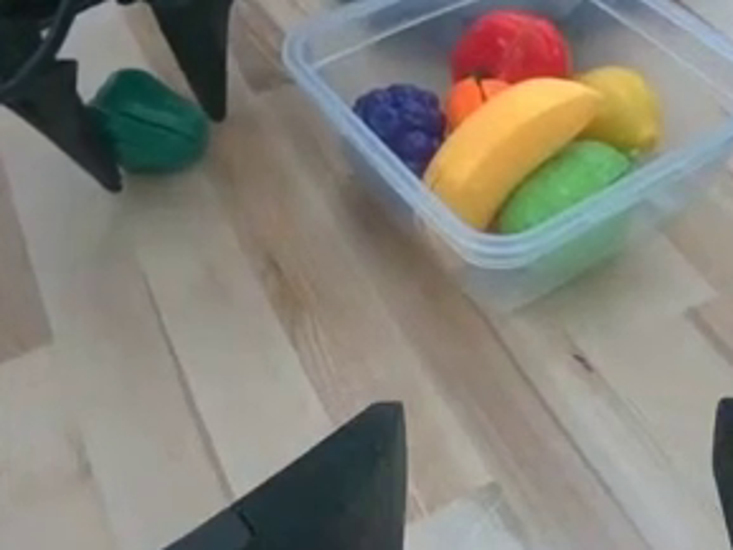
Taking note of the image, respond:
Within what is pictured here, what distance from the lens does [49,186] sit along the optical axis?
0.43 m

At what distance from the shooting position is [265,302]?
1.222ft

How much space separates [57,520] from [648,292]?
0.830 feet

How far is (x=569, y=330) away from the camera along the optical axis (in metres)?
0.34

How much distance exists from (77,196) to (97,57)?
0.379ft

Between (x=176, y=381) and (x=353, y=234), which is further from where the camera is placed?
(x=353, y=234)

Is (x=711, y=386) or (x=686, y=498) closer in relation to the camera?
(x=686, y=498)

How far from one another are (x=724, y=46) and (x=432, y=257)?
0.16 metres

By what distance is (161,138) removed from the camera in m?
0.41

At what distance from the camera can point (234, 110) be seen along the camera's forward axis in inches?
18.13

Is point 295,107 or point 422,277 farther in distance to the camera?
point 295,107

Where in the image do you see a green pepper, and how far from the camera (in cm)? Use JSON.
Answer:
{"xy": [148, 120], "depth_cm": 40.6}

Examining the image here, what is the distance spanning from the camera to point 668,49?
36.9cm

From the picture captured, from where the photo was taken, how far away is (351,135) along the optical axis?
1.106ft

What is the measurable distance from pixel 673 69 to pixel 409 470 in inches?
8.64

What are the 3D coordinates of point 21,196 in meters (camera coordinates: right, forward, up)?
(-0.166, 0.431, 0.038)

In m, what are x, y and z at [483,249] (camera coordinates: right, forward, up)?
(0.042, 0.290, 0.009)

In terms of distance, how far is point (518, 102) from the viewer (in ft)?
1.08
